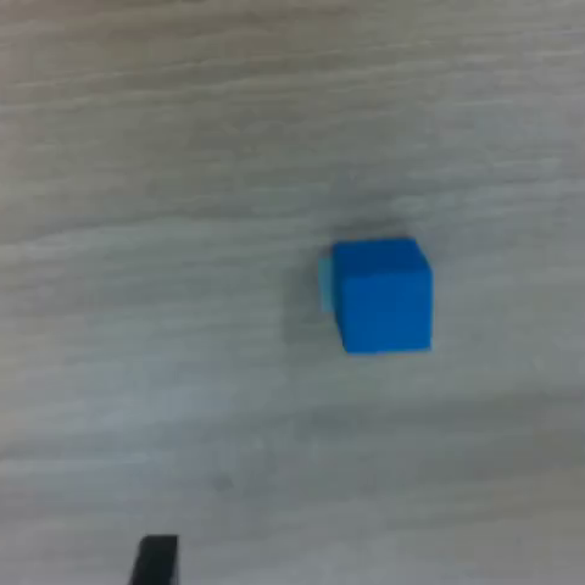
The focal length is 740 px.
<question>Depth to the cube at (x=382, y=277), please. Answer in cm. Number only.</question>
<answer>20.9</answer>
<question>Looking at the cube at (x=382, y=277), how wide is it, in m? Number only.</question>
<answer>0.029</answer>
